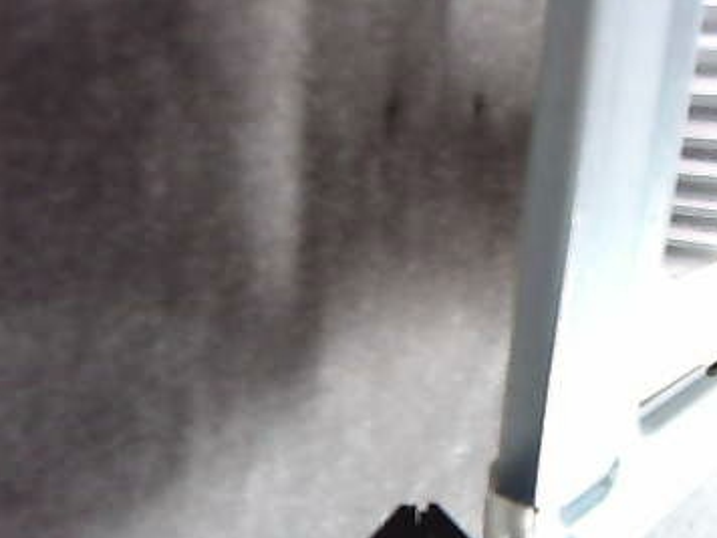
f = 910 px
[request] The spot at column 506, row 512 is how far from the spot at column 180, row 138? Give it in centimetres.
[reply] I get 6.3 cm.
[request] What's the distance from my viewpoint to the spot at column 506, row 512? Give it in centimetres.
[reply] Its depth is about 11.3 cm.
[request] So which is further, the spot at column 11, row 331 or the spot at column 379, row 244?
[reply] The spot at column 379, row 244 sits farther back.
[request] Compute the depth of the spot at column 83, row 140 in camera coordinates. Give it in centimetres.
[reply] That's 11.0 cm.
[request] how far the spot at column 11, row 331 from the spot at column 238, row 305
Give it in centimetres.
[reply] My estimate is 3.5 cm.
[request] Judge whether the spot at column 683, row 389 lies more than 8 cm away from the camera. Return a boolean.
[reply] true
